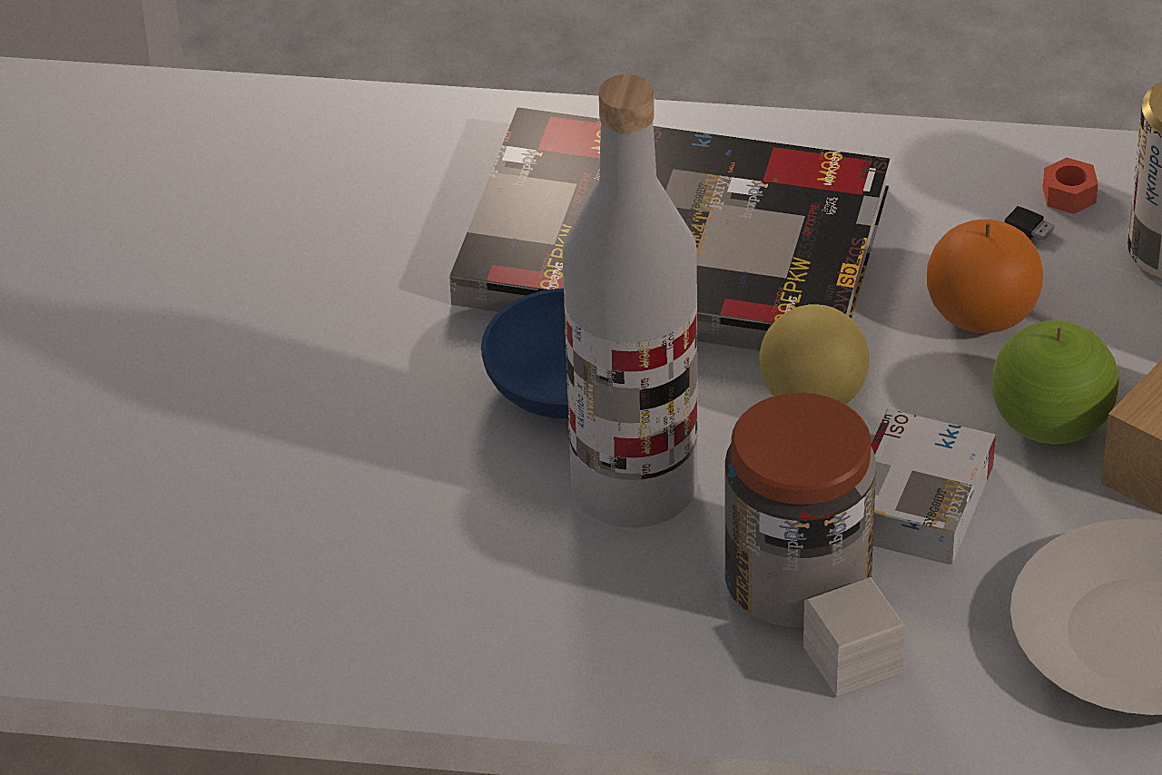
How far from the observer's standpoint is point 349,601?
2154 millimetres

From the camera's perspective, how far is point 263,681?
2.110 metres

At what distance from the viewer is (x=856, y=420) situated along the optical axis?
2.085m

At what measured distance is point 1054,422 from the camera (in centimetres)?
219.3

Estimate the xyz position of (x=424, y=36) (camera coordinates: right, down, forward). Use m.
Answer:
(-0.172, -0.385, 4.058)

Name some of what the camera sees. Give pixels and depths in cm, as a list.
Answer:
- plug (1029, 223): 236.6 cm
- book (726, 192): 237.1 cm

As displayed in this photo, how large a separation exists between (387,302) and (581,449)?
0.230 meters

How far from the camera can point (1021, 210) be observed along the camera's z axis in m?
2.376

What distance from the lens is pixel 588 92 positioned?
3.981 meters

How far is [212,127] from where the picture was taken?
2.470 m

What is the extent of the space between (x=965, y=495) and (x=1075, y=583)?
83mm

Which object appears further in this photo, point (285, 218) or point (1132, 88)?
point (1132, 88)

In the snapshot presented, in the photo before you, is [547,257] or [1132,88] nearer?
[547,257]

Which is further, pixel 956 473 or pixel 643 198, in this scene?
pixel 956 473

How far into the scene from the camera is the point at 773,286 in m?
2.306

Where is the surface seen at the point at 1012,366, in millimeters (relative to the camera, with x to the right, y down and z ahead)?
(257, -13, 2199)

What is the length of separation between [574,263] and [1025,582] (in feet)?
1.052

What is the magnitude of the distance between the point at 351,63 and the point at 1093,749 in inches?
83.25
